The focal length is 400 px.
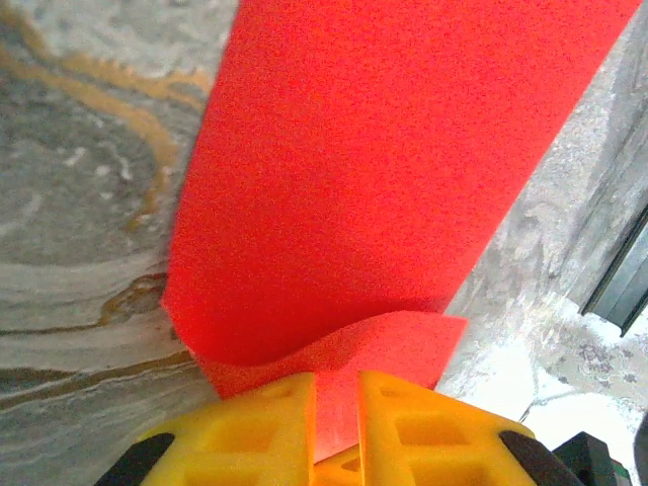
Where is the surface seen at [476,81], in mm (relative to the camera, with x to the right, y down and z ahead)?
(28, -31, 75)

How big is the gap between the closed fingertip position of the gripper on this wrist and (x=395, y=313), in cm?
2.4

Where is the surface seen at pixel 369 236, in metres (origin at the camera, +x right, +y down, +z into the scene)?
(0.008, -0.001, 0.078)

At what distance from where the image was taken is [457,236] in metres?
0.103

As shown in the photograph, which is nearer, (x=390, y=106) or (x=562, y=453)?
(x=390, y=106)

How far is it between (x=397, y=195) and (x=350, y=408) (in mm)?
63

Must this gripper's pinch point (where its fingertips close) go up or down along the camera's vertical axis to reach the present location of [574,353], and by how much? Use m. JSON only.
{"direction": "down", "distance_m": 0.133}

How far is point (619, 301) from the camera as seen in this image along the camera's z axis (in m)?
0.412

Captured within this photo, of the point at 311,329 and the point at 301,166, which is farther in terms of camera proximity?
the point at 311,329

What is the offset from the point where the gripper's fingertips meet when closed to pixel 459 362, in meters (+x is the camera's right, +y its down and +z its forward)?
(0.061, 0.023, 0.098)

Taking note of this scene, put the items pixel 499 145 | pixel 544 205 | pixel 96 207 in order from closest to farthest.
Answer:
pixel 96 207, pixel 499 145, pixel 544 205

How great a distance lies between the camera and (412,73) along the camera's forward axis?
2.50 inches

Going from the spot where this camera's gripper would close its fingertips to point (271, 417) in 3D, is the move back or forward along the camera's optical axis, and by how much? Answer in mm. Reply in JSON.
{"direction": "back", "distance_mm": 24}

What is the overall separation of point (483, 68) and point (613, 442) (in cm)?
69.7

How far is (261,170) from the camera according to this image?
0.181ft

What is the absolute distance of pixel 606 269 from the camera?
40.7 cm

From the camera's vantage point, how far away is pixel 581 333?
23.24 inches

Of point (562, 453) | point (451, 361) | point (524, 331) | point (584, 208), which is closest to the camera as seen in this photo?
point (562, 453)

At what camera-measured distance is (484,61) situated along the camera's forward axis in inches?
2.91

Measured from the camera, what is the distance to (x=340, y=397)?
103mm

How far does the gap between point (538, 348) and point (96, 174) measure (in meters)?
0.387

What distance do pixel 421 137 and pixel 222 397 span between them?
0.062m

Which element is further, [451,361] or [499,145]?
[451,361]

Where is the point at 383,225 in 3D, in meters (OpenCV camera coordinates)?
(0.011, -0.004, 0.080)

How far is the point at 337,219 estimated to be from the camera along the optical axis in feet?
0.230

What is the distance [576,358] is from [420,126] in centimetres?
66.7

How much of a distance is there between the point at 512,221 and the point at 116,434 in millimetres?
135
